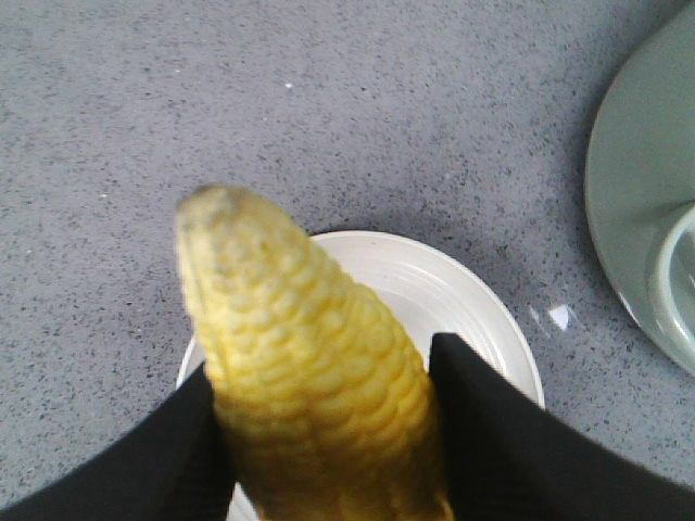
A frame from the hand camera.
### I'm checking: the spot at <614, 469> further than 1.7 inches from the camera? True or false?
true

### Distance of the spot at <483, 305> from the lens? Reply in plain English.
About 11.9 inches from the camera.

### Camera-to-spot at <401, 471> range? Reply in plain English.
3.8 inches or so.

